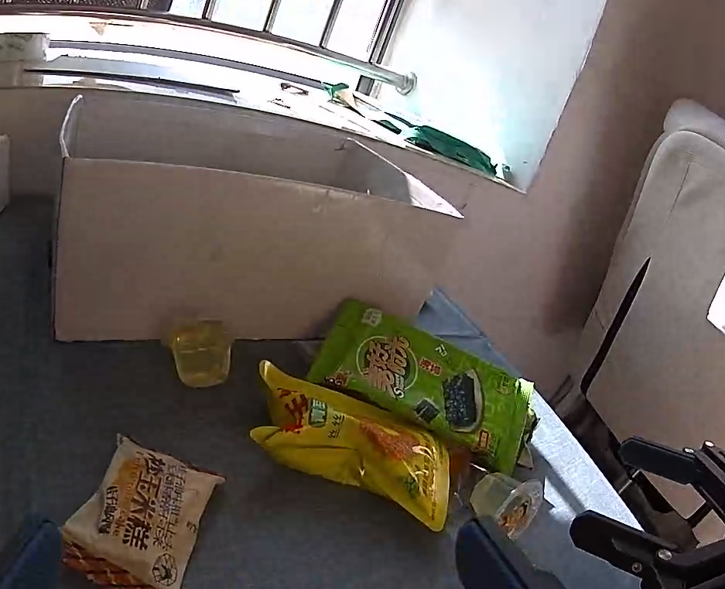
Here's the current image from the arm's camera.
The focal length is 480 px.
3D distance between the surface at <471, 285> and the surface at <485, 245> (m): 0.083
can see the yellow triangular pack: YES
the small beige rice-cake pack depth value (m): 0.160
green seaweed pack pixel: <416, 381>
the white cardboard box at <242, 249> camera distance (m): 0.284
